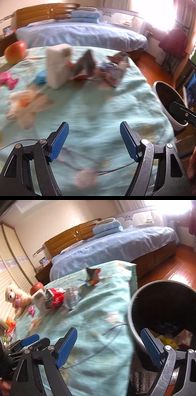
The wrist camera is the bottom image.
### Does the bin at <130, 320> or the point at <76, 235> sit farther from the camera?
The point at <76, 235>.

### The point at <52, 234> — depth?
1.829 meters.

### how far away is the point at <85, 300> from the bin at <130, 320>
0.118 meters.

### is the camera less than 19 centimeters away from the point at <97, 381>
Yes.

